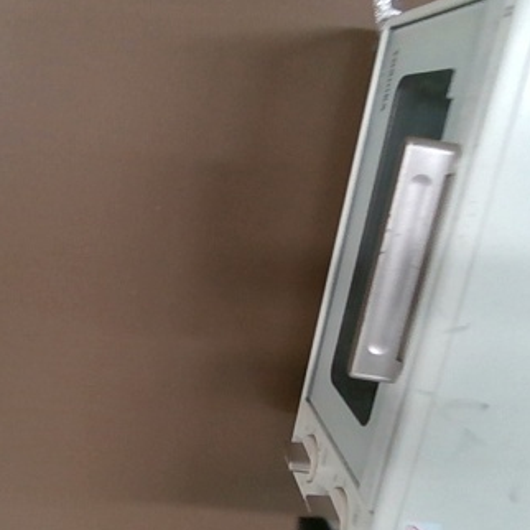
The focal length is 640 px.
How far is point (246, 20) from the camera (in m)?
0.47
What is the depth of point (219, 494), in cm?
59.4
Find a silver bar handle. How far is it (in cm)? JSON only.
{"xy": [425, 170], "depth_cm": 32.6}
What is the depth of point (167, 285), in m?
0.53
